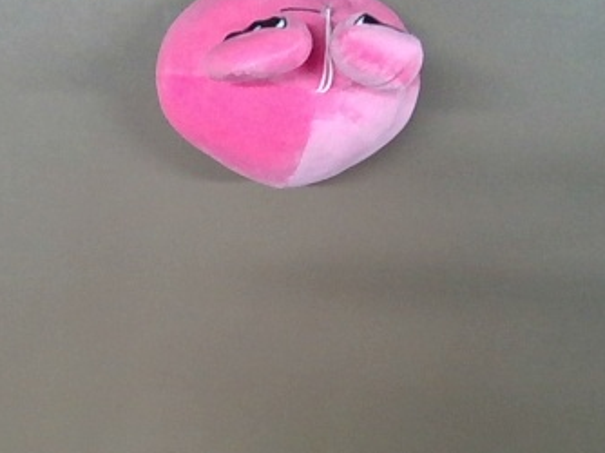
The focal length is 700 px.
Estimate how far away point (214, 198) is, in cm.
60.7
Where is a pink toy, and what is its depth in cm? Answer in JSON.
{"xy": [288, 71], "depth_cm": 41.6}
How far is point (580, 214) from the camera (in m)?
0.594
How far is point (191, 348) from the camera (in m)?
0.646
